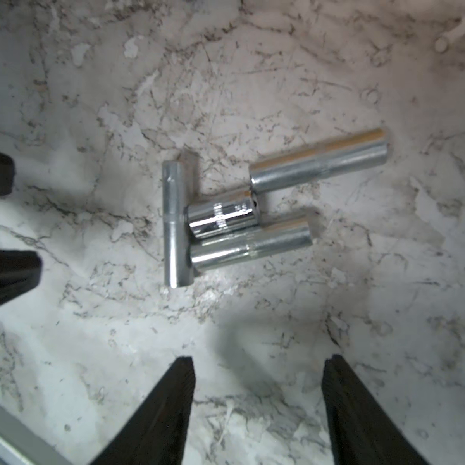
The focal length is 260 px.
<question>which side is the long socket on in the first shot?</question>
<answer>Right</answer>
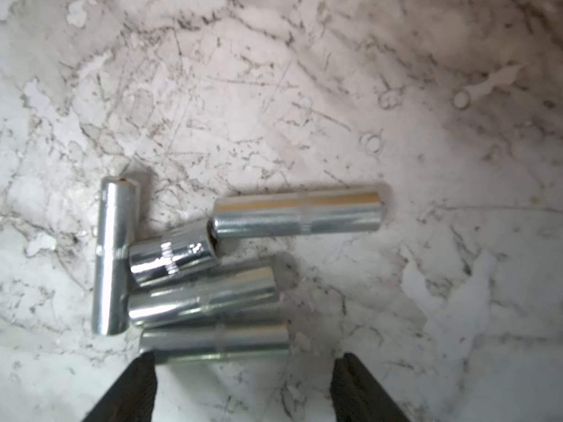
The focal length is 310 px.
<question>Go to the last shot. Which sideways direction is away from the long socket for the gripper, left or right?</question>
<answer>Right</answer>
